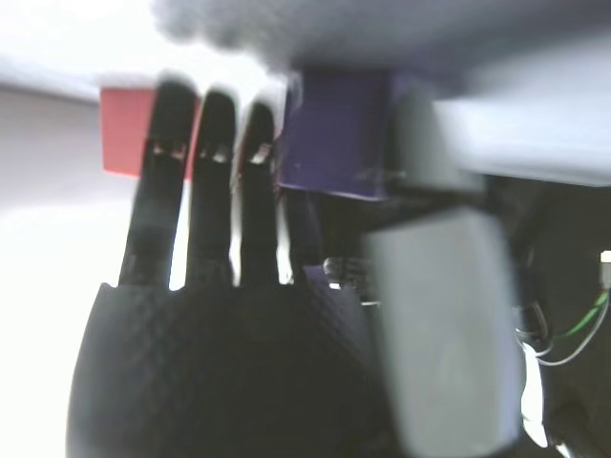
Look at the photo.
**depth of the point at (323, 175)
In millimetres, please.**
122 millimetres.

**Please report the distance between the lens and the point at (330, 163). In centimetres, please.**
12.1 centimetres.

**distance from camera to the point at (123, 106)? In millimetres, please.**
202 millimetres.

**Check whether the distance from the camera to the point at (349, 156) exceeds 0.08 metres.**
Yes.

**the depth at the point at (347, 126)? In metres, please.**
0.118 metres.

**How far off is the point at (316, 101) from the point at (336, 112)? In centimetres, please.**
0.9 centimetres.

